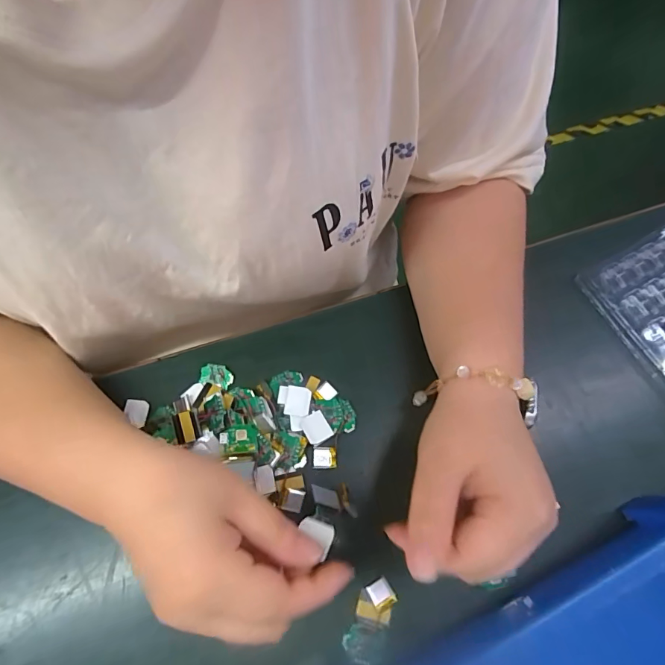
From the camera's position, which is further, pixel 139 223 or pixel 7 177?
pixel 139 223

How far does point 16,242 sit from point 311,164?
0.14 m

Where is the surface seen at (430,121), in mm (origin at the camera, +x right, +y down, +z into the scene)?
(59, -127, 251)

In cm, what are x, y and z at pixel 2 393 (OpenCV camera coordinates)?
(-18.8, 3.5, 23.8)

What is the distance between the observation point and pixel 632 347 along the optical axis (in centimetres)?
34.1

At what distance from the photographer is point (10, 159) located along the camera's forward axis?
6.65 inches

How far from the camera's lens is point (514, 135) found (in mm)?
289

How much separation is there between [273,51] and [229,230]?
0.09 m

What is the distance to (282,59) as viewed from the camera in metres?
0.18

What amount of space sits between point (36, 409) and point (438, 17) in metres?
0.29

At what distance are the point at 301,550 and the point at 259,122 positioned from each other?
21.2cm

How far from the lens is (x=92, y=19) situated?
0.547 feet

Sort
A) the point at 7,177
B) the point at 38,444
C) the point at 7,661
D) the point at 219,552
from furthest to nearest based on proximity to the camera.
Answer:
the point at 7,661
the point at 38,444
the point at 219,552
the point at 7,177

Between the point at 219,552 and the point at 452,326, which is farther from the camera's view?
the point at 452,326

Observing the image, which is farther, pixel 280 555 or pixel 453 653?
pixel 453 653

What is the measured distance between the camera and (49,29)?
0.16 m

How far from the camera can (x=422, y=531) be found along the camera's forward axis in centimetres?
19.7

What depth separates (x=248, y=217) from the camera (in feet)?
0.71

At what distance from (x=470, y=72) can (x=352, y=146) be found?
85 mm

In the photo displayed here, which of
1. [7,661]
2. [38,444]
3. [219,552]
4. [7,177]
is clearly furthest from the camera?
[7,661]

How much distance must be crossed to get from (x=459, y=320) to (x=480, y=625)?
199 mm

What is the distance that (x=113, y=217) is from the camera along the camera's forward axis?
0.652ft

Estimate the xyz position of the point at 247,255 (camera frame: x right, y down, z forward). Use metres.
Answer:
(-0.048, -0.044, 0.235)
